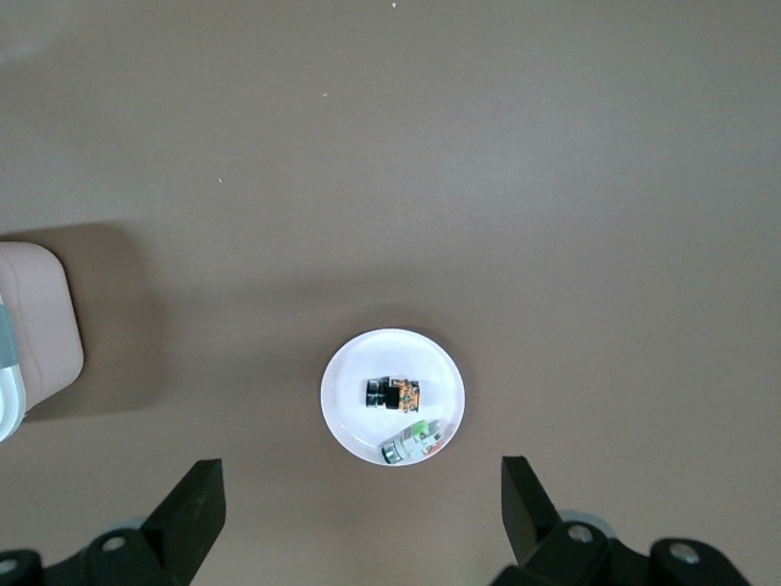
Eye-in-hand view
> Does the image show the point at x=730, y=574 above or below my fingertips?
In the image, the point at x=730, y=574 is below the fingertips.
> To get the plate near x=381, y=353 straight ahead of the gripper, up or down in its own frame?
It's down.
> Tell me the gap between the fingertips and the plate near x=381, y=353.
It measures 444 millimetres.
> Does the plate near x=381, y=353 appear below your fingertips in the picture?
No.
